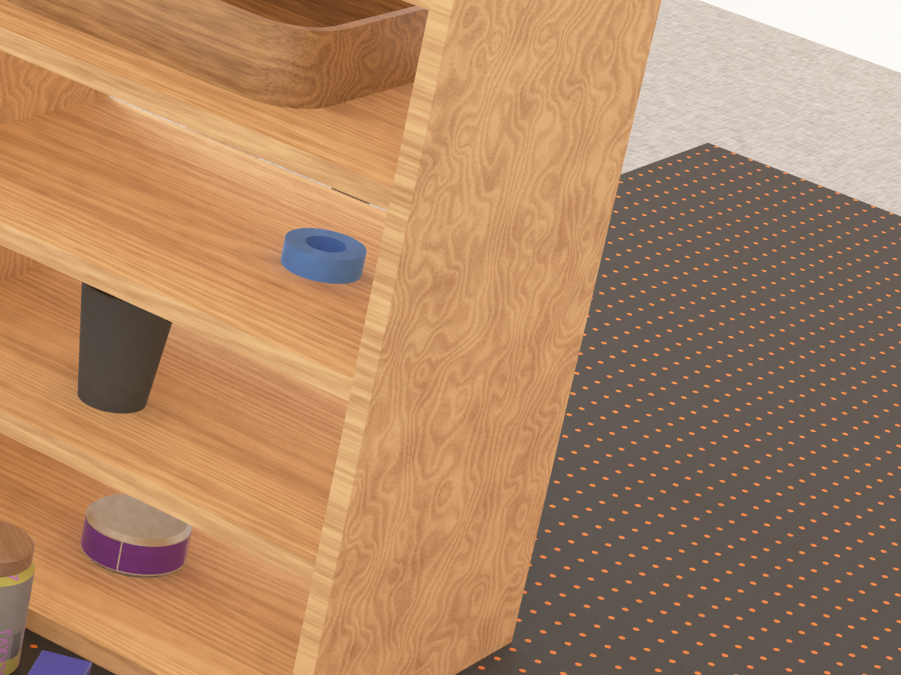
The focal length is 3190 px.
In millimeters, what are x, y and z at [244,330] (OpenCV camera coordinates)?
(-146, -5, 2261)

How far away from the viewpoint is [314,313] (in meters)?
2.32

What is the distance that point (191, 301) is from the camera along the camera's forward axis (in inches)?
90.18

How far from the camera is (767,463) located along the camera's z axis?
302.1cm

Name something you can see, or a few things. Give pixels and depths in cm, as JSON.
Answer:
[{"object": "can", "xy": [134, 538], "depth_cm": 249.6}, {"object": "cup", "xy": [117, 352], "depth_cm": 241.2}]

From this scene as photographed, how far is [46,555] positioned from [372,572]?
0.33 metres

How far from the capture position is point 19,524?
2.56m

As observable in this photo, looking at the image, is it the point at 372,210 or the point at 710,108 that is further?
the point at 710,108

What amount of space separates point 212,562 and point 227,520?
0.860 feet

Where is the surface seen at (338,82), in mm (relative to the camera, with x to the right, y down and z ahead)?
(-81, -184, 2297)

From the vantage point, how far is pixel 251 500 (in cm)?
234.4

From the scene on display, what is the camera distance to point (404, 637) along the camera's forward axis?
94.49 inches

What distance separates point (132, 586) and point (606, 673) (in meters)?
0.39

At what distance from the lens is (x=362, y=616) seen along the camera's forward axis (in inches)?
91.59

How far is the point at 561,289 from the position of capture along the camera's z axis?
7.907ft

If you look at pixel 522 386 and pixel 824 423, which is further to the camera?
pixel 824 423

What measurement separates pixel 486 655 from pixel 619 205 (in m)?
1.17

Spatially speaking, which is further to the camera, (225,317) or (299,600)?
(299,600)
